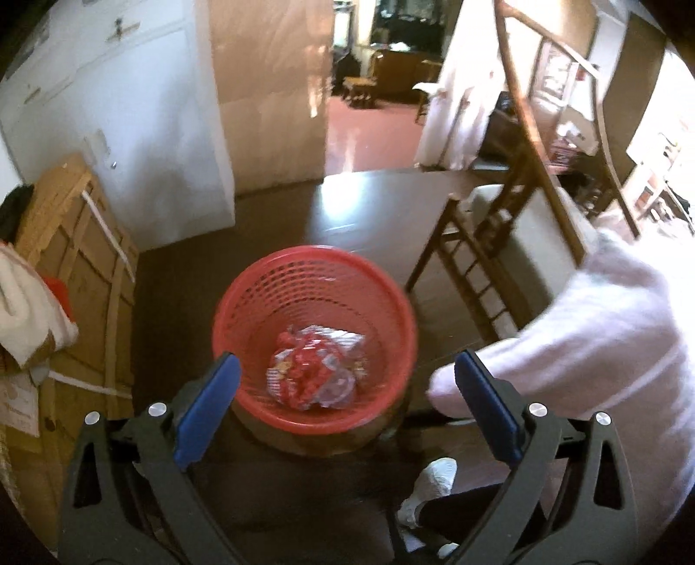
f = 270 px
- how far past the spot at 163,301 is the spot at 228,215, depth-wise
I need it in mm.
- 241 millimetres
- I want the one farther from the camera, the spot at 381,470 or the spot at 552,300.
- the spot at 381,470
- Estimate the camera's range to the spot at 444,332. I need it in mm.
- 939 millimetres
- Of the two, the spot at 259,68 and the spot at 516,137, which one is farther back?
- the spot at 516,137
